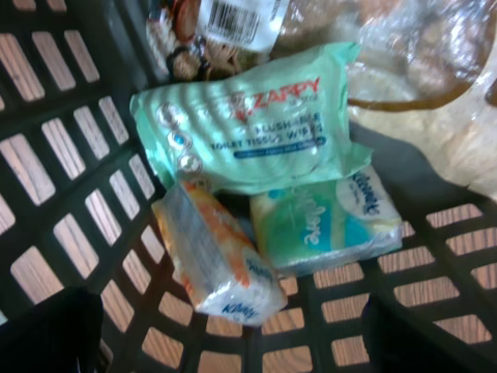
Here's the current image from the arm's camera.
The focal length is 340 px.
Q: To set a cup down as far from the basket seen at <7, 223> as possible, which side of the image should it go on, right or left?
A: right
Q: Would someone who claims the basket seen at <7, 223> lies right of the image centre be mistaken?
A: yes
